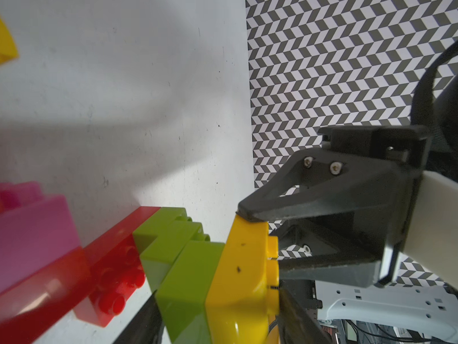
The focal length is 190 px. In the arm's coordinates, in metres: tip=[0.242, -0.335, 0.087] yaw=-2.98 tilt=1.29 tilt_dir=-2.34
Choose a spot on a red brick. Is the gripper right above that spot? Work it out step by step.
Red brick: at (116, 267)
Where the gripper would land: (137, 283)
Error right in the picture: about -0.013 m
Error up in the picture: about 0.010 m
Picture right, in the arm's axes = (cos(yaw), sin(yaw)) = (cos(-2.98), sin(-2.98)) = (-0.987, -0.161)
Picture up, in the arm's axes = (-sin(yaw), cos(yaw)) = (0.161, -0.987)
Move = error right * picture right + error up * picture up = -0.013 * (-0.987, -0.161) + 0.010 * (0.161, -0.987) = (0.014, -0.008) m
New position = tip + move = (0.242, -0.335) + (0.014, -0.008) = (0.256, -0.343) m
Length of the move = sqrt(0.014^2 + (-0.008)^2) = 0.016 m
Lined up (within 0.02 m)? 0.016 < 0.02, so yes
